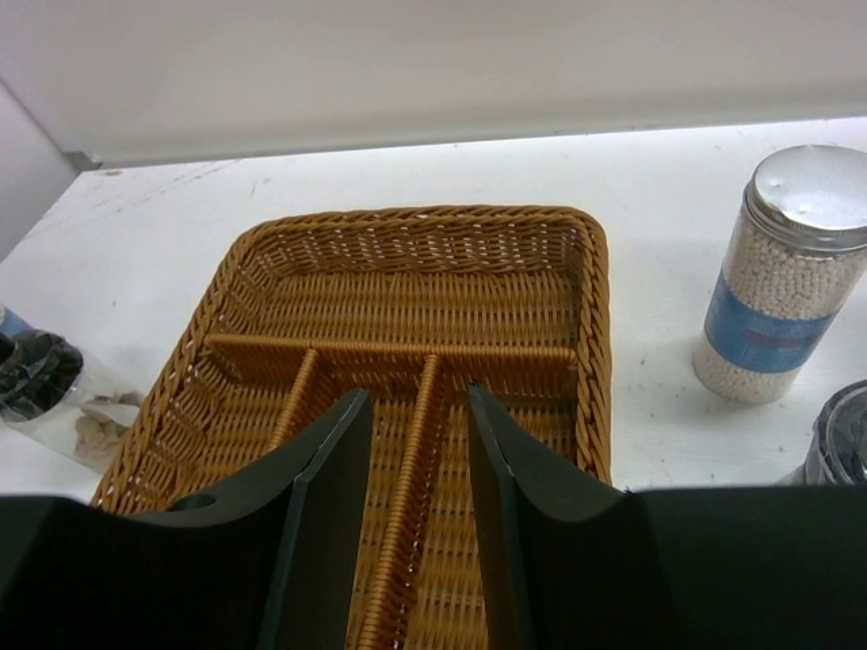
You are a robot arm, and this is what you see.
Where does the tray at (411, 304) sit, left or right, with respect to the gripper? left
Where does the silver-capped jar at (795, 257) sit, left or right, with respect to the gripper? right
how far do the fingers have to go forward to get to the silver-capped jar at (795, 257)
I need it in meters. 0.093 meters
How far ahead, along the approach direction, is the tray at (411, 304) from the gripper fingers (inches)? 8.2 inches
